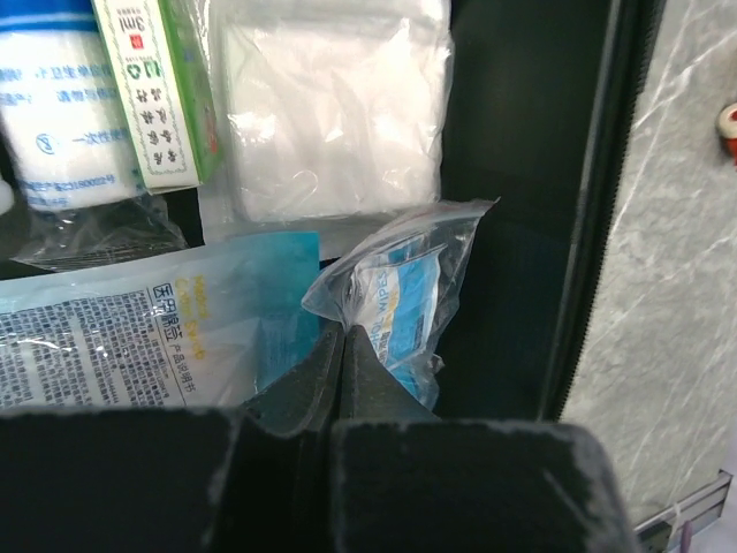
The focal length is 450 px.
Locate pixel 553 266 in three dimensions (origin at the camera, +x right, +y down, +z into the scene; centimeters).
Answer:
(6.3, -0.4, 15.1)

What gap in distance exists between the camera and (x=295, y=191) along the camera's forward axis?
14.9cm

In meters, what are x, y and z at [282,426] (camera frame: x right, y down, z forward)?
(-0.013, 0.023, 0.069)

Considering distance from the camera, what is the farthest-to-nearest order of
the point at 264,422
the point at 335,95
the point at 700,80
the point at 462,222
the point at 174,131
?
the point at 700,80 → the point at 462,222 → the point at 335,95 → the point at 174,131 → the point at 264,422

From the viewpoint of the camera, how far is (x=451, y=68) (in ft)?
0.556

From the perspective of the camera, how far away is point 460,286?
6.94 inches

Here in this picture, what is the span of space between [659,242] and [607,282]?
0.241 ft

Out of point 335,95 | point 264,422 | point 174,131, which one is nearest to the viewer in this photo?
point 264,422

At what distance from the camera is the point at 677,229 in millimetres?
380

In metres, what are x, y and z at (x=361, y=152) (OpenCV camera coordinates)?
(-0.002, -0.042, 0.151)

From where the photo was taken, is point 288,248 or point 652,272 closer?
point 288,248

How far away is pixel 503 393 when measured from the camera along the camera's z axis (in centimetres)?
18.3

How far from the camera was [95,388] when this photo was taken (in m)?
0.140

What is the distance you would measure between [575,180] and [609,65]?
1.28 inches

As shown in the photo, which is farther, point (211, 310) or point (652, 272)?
point (652, 272)

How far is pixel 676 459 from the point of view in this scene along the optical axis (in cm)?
51.3

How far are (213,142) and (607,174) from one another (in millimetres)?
116

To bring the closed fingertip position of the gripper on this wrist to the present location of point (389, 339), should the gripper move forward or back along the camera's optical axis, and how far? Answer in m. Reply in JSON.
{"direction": "forward", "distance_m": 0.019}

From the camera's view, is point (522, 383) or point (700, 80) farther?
point (700, 80)

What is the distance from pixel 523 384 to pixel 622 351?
0.258 m

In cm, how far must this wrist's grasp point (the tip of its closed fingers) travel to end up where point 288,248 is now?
3.5

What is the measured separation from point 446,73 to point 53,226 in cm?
13.6

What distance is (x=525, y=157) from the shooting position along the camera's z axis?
15.3 centimetres

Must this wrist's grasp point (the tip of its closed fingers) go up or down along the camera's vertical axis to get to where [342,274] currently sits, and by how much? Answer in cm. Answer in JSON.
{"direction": "up", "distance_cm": 1.9}

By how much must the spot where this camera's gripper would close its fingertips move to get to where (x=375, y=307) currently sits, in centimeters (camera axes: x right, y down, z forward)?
(0.9, -0.8, 0.8)

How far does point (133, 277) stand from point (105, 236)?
16 millimetres

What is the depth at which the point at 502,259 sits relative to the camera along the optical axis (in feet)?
0.561
